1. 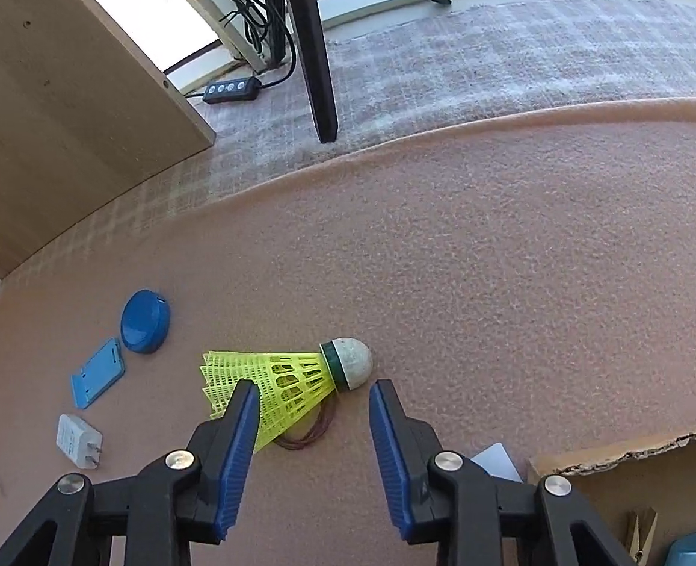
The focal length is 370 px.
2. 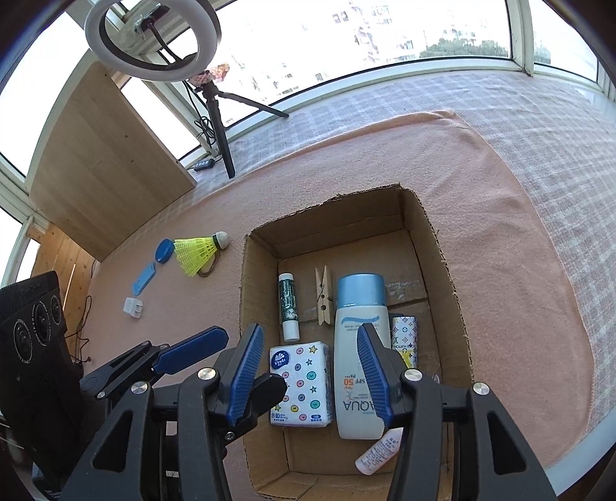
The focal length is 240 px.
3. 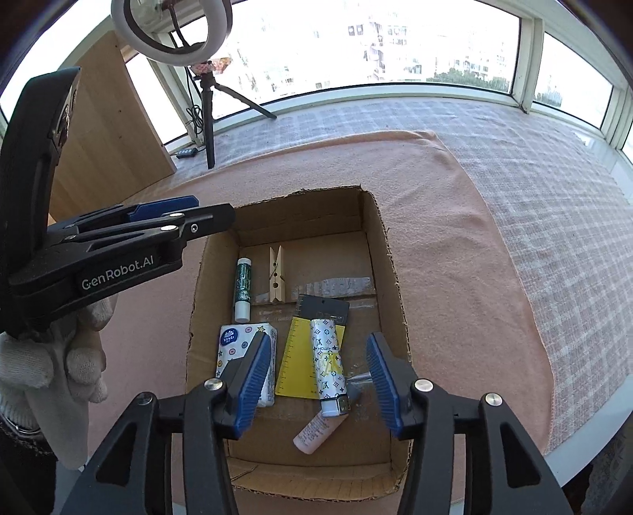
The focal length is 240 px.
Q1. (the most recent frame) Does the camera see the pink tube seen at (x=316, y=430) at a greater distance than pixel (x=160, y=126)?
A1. no

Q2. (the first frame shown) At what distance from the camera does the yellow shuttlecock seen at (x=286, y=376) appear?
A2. approximately 16.4 cm

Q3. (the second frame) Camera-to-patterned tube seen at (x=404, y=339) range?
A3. approximately 18.0 cm

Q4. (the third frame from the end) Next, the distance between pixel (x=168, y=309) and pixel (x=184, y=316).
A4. approximately 1.6 cm

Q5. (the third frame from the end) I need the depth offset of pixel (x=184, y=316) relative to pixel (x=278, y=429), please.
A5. approximately 8.1 cm

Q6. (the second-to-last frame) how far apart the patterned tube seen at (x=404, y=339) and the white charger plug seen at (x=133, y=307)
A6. approximately 45.2 cm

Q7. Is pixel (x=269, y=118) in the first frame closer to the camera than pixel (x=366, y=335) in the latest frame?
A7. no

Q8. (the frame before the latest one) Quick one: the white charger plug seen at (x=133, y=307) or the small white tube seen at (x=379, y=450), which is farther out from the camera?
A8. the white charger plug

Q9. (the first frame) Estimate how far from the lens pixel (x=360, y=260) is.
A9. approximately 21.1 cm

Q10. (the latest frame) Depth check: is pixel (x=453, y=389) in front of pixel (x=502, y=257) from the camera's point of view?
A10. yes

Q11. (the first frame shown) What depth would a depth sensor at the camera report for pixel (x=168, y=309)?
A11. approximately 25.2 cm

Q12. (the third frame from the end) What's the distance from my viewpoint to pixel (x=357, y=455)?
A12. approximately 17.6 cm

